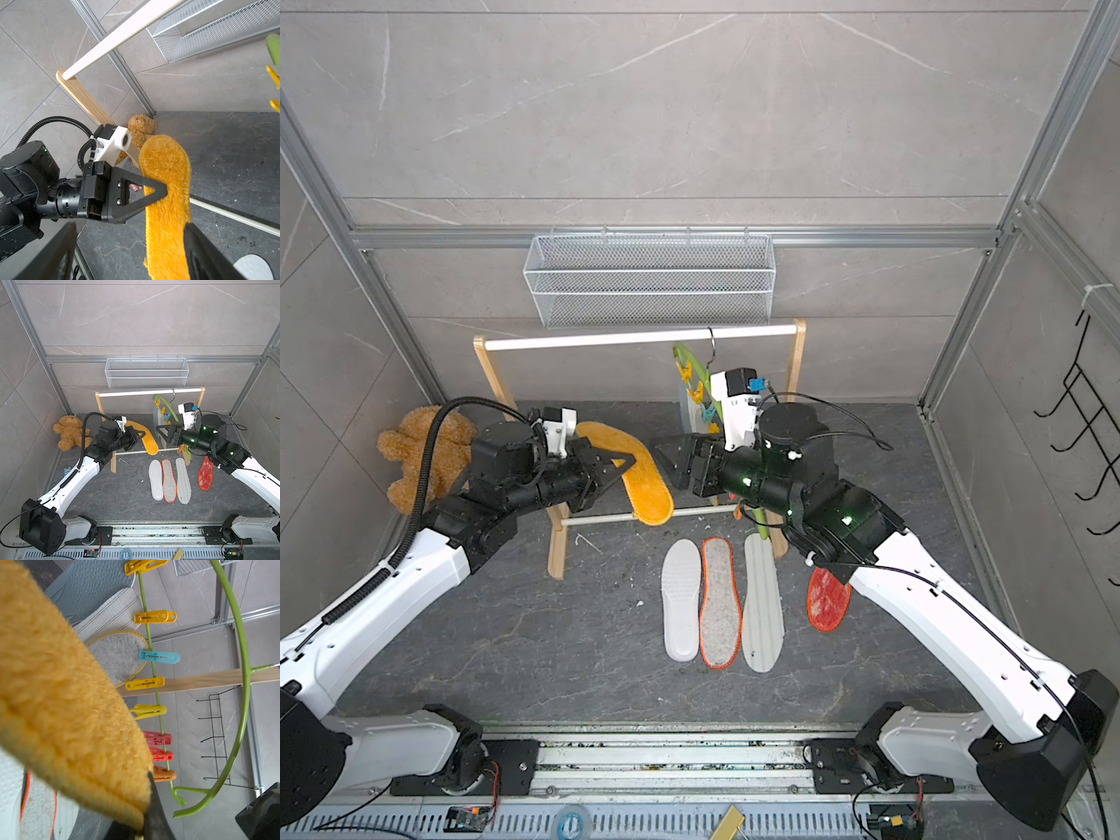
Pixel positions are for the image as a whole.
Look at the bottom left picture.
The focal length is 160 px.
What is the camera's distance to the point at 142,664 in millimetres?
238

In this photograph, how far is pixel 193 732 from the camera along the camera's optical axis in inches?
28.59

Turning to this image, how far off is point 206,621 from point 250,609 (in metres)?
0.171

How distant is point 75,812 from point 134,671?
14.45 inches

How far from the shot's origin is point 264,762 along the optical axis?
0.620 m

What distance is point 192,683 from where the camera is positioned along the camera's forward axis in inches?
12.37

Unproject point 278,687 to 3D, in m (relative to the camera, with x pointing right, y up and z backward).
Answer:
(0.551, 0.049, -0.621)

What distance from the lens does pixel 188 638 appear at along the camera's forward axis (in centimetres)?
76.6

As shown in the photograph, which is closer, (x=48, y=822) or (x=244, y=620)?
(x=48, y=822)

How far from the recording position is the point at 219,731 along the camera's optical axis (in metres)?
0.682

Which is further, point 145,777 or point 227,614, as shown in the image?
point 227,614

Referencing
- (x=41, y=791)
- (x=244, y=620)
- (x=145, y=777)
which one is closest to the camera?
(x=145, y=777)

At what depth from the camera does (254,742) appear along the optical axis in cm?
62.7

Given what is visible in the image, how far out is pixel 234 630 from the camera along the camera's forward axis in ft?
2.231

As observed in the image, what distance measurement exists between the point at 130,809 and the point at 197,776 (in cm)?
74.3

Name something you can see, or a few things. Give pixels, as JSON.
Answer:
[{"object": "lime-green hanger", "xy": [244, 656]}]

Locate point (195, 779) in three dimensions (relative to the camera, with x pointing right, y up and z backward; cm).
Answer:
(24.7, -32.7, -70.7)

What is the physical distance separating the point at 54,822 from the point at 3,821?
0.110 meters
